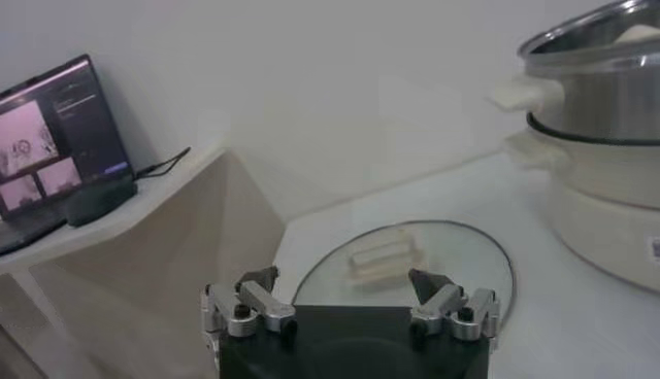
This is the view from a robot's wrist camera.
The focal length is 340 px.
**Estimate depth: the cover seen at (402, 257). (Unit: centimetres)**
I'd estimate 40.2 centimetres.

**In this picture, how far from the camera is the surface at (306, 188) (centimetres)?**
It's 72.4 centimetres away.

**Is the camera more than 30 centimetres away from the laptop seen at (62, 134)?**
yes

